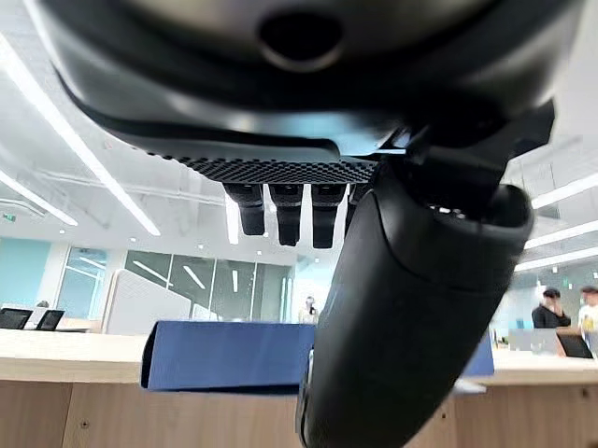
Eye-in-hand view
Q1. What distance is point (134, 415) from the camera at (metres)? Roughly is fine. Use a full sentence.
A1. Seen from the camera, point (134, 415) lies at a depth of 0.42 metres.

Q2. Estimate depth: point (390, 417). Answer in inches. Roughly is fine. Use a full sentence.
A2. The range from the camera to point (390, 417) is 3 inches.

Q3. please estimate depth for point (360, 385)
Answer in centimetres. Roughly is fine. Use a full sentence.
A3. Relative to the camera, point (360, 385) sits at a depth of 7 centimetres.

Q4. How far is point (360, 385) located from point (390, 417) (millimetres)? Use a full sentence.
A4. The actual distance between point (360, 385) and point (390, 417) is close to 13 millimetres.

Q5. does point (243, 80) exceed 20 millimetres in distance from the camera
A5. yes

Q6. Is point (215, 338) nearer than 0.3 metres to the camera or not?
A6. yes

